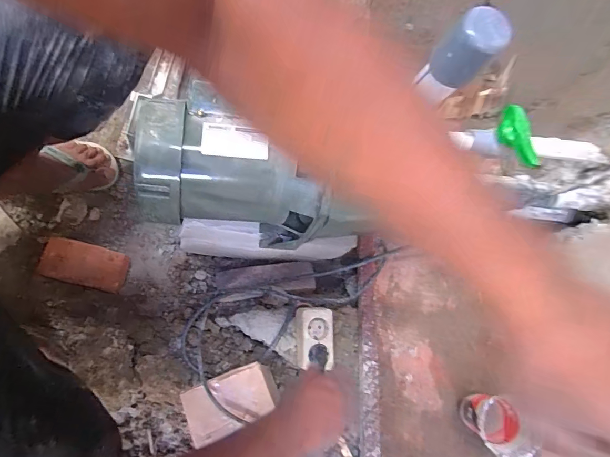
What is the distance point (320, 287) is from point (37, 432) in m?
0.53

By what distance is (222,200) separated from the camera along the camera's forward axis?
0.47 meters

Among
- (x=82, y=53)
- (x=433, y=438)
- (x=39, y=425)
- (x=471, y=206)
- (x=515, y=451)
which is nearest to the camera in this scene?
(x=471, y=206)

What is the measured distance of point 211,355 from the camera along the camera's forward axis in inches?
27.25

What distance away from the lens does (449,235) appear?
0.652ft

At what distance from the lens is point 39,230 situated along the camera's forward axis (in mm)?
701

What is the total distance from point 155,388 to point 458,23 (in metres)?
0.65

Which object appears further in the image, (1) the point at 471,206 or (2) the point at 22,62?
(2) the point at 22,62

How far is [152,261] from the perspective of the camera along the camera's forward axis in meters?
0.72

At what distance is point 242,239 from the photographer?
23.85 inches

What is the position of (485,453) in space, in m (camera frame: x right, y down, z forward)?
(0.312, 0.395, 0.656)

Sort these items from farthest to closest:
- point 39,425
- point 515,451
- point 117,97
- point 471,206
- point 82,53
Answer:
point 515,451
point 117,97
point 82,53
point 39,425
point 471,206

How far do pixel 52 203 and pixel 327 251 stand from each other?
0.57 meters

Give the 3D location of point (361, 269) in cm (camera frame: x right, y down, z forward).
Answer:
(10.6, 8.0, 71.2)

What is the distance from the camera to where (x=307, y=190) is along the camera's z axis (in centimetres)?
44.6

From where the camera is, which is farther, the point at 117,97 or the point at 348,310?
the point at 348,310

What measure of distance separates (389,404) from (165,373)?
0.41 m

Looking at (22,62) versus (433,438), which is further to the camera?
(433,438)

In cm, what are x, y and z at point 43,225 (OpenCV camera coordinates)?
(-54.8, -0.7, 70.8)

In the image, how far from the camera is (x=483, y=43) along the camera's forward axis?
0.28 meters

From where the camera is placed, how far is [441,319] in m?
0.71

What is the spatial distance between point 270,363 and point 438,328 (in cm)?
32.7

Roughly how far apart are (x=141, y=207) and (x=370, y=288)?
495mm
